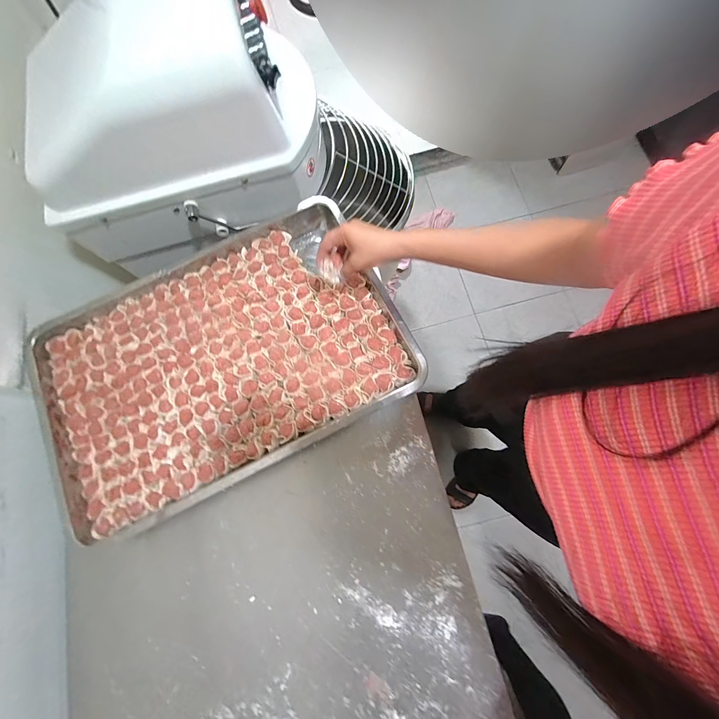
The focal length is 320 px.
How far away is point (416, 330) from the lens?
1.38 m

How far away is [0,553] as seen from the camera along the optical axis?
0.49 metres

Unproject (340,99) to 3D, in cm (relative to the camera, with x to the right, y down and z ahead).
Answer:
(-9.3, -133.5, 164.6)

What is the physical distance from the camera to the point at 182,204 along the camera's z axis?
601mm

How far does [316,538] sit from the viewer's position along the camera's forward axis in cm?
48.6

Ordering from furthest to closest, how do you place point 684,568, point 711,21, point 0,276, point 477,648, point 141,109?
point 711,21 > point 0,276 > point 141,109 > point 477,648 > point 684,568

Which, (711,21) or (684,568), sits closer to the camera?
(684,568)

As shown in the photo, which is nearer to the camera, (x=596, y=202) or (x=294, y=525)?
(x=294, y=525)

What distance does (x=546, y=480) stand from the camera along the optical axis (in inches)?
9.76

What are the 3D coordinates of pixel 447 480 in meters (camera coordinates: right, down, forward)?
(0.327, 0.450, 1.174)

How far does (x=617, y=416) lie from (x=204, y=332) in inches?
21.89

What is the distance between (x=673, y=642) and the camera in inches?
6.64

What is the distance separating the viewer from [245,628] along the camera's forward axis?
457 mm

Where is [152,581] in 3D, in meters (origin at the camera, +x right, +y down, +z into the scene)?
(-0.311, 0.335, 0.477)

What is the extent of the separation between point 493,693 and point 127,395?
0.69 metres

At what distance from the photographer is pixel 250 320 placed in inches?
21.41

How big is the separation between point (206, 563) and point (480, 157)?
1.89 meters

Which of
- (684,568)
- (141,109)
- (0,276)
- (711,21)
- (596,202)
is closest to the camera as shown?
(684,568)

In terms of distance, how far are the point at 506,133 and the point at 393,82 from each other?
54.8 centimetres

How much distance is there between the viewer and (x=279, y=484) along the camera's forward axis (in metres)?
0.50

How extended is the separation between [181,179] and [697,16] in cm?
158.7

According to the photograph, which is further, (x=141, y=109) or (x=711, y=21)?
(x=711, y=21)

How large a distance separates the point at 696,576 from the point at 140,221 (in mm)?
825
